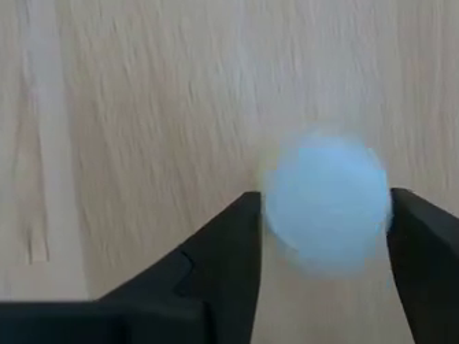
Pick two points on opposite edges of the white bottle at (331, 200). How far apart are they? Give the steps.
True size ≈ 2.6 cm
Opposite edges: (262, 200), (391, 200)
Apparent size = 391 - 262 = 129 px
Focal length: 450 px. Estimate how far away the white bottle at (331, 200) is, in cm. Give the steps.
Depth = focal length · true size / apparent size = 450 · 2.6 / 129 = 9.1 cm
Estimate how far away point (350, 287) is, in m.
0.154
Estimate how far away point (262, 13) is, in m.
0.155
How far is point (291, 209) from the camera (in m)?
0.088
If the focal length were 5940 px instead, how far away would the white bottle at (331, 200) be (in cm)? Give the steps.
Depth = focal length · true size / apparent size = 5940 · 2.6 / 129 = 119.7 cm
